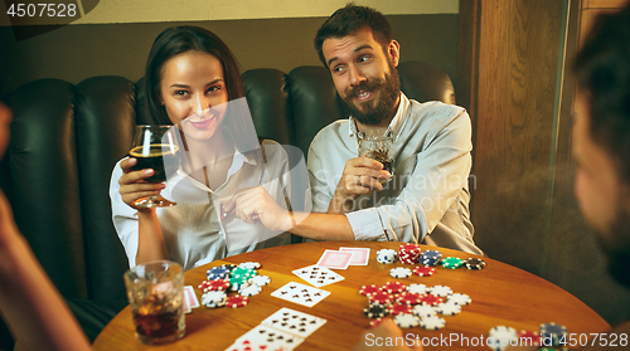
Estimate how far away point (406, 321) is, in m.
0.73
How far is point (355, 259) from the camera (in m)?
1.09
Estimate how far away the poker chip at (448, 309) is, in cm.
77.4
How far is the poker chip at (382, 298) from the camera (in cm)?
82.2
